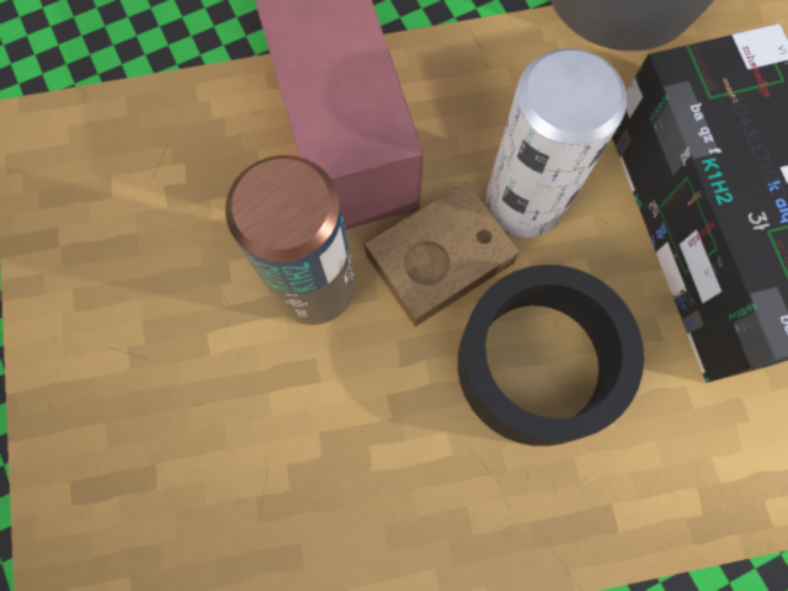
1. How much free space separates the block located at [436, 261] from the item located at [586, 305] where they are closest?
1.2 centimetres
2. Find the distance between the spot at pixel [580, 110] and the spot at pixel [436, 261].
13.9 centimetres
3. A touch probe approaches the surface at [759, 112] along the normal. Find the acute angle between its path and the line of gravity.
0°
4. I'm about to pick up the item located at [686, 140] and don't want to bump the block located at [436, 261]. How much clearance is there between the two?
9.1 centimetres
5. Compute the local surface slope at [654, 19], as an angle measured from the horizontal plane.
84°
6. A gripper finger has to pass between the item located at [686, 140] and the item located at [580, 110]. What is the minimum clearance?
4.5 centimetres
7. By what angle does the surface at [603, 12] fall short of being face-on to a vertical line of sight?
84°
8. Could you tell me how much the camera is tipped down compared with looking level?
74°
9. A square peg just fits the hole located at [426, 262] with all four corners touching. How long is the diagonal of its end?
2.9 centimetres
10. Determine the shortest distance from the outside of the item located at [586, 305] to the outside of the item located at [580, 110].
3.3 centimetres
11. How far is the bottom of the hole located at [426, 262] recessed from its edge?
0.8 centimetres
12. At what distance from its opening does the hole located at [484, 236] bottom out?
0.8 centimetres
